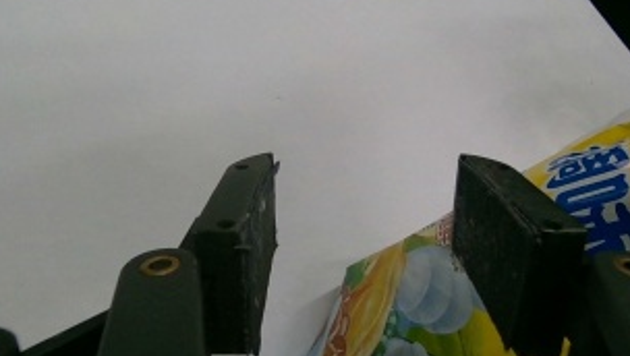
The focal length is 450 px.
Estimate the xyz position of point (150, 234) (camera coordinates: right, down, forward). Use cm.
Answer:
(-6.4, 2.2, 17.5)

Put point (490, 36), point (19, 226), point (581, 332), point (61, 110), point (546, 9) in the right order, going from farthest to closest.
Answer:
point (546, 9)
point (490, 36)
point (61, 110)
point (19, 226)
point (581, 332)

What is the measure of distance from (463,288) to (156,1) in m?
0.205

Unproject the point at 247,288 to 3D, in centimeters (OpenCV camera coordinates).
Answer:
(-1.2, 1.9, 7.8)

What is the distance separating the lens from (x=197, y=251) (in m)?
0.076

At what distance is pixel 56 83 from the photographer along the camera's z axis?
0.610 feet

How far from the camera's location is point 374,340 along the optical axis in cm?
14.0

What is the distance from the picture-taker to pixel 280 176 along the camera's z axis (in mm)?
217

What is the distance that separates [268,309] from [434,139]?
0.530 feet

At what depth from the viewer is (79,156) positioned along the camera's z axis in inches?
6.94

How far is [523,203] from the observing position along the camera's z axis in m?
0.080

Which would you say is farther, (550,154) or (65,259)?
(550,154)

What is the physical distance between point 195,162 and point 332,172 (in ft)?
0.232

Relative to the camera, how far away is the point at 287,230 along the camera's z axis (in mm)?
204

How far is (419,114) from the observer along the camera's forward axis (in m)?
0.292

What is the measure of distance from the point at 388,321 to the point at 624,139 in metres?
0.087

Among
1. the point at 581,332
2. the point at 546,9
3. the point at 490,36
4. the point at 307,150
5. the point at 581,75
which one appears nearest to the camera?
the point at 581,332

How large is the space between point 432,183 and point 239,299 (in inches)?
8.18

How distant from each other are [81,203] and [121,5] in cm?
10.9

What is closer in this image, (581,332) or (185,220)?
(581,332)

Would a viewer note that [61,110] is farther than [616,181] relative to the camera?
Yes

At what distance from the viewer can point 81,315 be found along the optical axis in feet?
0.494

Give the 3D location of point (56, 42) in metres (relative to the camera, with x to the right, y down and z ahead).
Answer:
(-0.112, -0.059, 0.195)
